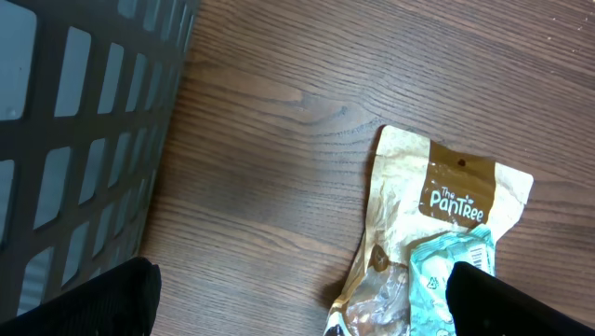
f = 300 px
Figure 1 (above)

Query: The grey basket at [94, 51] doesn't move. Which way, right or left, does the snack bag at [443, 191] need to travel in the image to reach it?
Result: left
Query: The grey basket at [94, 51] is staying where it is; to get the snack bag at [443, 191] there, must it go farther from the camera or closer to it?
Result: closer
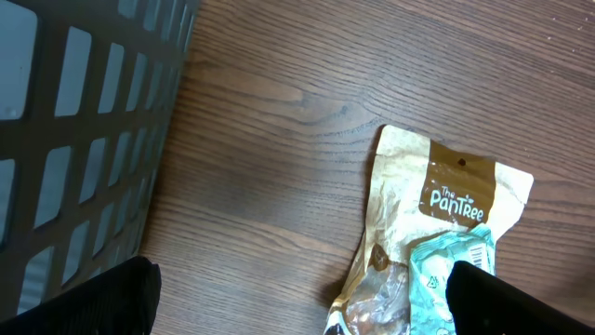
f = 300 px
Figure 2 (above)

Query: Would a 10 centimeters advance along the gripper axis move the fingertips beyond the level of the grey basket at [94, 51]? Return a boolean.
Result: true
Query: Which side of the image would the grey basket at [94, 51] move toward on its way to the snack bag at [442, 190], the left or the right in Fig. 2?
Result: right
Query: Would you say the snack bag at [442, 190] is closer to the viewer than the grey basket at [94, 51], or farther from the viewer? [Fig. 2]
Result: farther
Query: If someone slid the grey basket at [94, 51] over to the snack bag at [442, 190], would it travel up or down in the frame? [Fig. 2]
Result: down
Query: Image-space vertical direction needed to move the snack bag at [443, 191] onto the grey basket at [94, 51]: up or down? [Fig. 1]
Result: up
